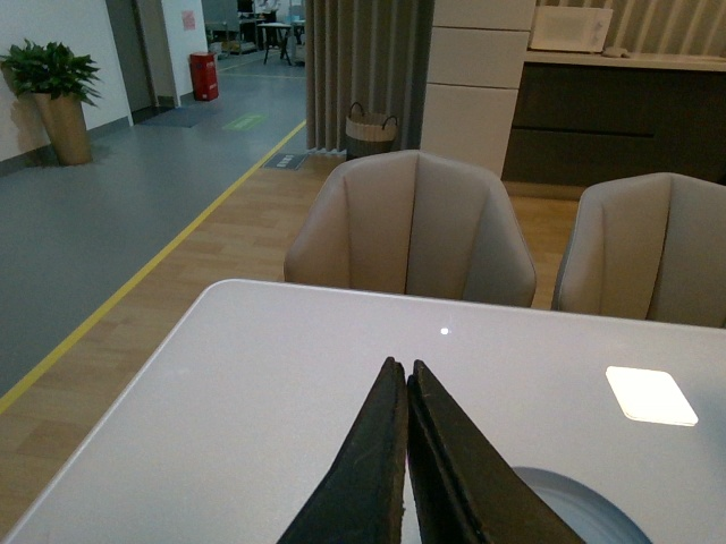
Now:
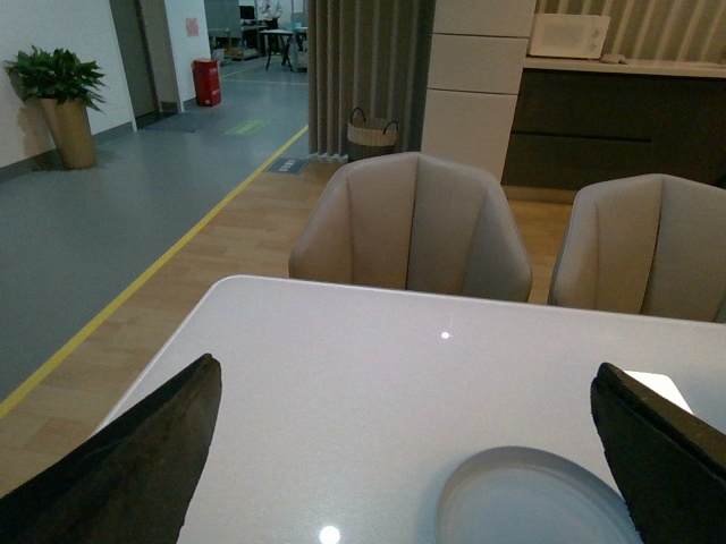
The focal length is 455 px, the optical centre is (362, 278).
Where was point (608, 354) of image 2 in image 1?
[616, 362]
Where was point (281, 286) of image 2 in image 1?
[276, 290]
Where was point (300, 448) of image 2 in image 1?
[294, 466]
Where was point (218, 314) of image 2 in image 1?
[210, 320]
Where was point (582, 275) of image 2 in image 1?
[588, 278]
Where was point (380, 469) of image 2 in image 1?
hidden
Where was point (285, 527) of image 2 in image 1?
out of view
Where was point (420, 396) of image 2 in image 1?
hidden
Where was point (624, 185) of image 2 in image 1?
[631, 184]
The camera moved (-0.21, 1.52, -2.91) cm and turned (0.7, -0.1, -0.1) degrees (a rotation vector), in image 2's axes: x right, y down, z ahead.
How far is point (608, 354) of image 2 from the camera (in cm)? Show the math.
Match in image 1: (616, 362)
Lens distortion: small
Corrected for the turn = (616, 362) rotated by (-0.7, 0.1, 0.1) degrees = (617, 368)
Parallax in y = 368 - 354 = 14 px
Pixels from centre = 368 - 278 = 90 px
Depth = (focal length * move down - pixels from centre * move ahead) / parallax = (455 * 1.52 - 90 * (-2.91)) / 14 = (691.6 - (-261.9)) / 14 = 953.5 / 14 = 68.1 cm
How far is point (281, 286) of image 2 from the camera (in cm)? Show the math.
Match in image 1: (276, 290)
Lens distortion: small
Corrected for the turn = (276, 290) rotated by (-0.7, 0.1, 0.1) degrees = (277, 295)
Parallax in y = 295 - 286 = 9 px, too small to triangulate
Depth by eye ≈ 83.8 cm
